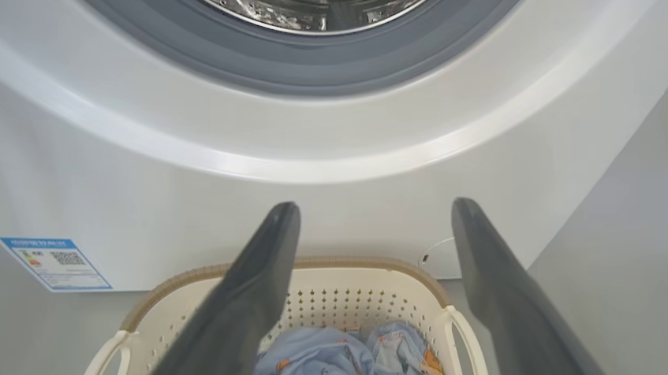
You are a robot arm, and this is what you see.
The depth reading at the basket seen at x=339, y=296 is 42.0 centimeters.
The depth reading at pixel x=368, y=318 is 43.5 centimeters.
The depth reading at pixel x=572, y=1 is 23.1 centimeters.
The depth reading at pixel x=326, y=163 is 34.3 centimeters.
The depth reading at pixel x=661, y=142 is 73.1 centimeters.
